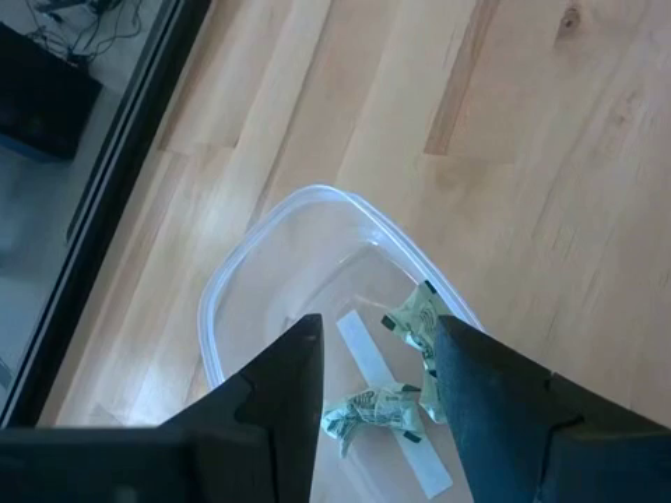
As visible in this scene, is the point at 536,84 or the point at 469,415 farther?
the point at 536,84

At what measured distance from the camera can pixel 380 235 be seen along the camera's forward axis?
0.208 metres

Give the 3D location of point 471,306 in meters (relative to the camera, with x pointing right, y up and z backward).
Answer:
(0.054, -0.022, -0.178)

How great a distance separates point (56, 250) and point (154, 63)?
2.016 meters

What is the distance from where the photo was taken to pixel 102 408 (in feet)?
0.939

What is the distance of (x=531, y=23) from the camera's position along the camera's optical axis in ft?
0.646

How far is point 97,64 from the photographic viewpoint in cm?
226.0

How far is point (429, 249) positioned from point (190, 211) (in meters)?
0.166

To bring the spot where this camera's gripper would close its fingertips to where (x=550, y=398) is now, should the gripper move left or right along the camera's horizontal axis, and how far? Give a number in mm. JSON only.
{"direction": "right", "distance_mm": 20}

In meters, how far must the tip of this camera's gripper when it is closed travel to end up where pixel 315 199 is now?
0.090

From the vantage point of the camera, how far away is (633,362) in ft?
0.474

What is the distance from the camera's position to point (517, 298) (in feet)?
0.555

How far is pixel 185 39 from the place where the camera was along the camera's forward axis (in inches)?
13.33

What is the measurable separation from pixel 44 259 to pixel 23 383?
6.762 feet

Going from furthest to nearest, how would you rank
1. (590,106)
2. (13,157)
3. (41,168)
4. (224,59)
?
(13,157), (41,168), (224,59), (590,106)

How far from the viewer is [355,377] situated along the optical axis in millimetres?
197

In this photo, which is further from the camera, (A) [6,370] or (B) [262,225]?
(A) [6,370]

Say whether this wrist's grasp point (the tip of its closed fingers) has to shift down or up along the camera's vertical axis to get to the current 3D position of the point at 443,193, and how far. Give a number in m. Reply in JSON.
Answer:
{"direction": "up", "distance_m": 0.045}

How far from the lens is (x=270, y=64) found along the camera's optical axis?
0.940 ft

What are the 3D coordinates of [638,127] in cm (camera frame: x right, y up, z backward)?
(11.0, 4.5, -16.3)

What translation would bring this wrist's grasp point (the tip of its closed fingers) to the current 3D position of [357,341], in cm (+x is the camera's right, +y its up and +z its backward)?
(-0.1, -2.0, -9.2)

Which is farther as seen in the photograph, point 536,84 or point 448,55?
point 448,55

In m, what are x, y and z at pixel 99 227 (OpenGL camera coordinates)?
(-0.170, 0.018, -0.327)

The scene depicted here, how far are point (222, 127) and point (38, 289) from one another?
7.047 ft

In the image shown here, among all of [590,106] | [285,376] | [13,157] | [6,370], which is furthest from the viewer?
[13,157]

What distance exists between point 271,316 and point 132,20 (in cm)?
247.3

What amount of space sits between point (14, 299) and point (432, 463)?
249.4cm
